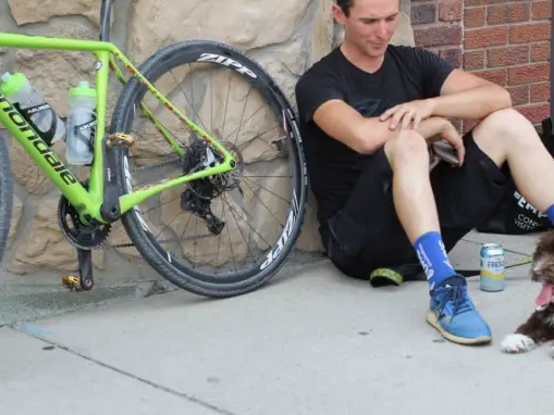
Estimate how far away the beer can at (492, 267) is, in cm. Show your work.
Edges: (492, 243), (492, 292)
True size ≈ 17.0 cm
Size in pixels = 292 - 243 = 49 px
Focal length ≈ 1370 px
Distance from the camera = focal length * true size / size in pixels = 1370 * 17.0 / 49 = 475.3 cm
